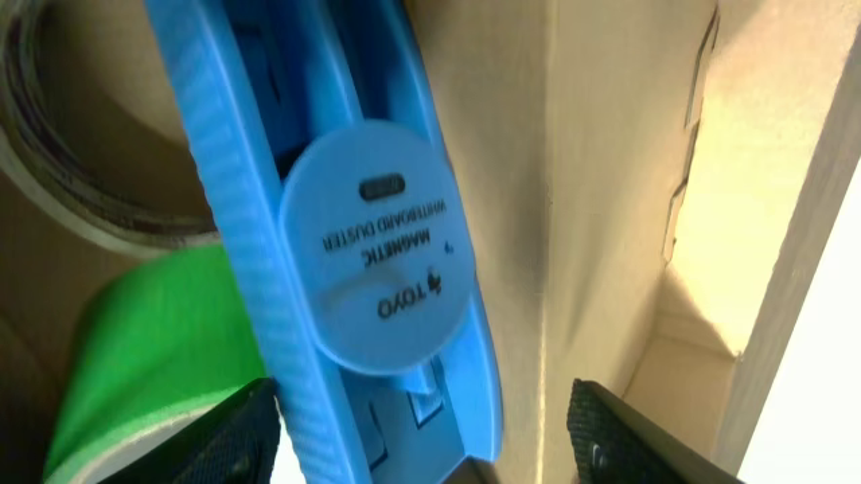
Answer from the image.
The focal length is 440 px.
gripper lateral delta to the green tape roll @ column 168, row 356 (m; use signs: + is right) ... -0.061
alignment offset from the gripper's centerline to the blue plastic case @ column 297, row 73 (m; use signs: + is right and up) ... (-0.025, 0.065)
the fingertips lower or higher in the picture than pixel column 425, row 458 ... higher
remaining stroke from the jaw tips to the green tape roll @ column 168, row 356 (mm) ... 9
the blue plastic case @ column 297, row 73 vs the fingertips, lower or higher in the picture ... higher
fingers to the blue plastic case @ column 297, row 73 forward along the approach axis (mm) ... 20
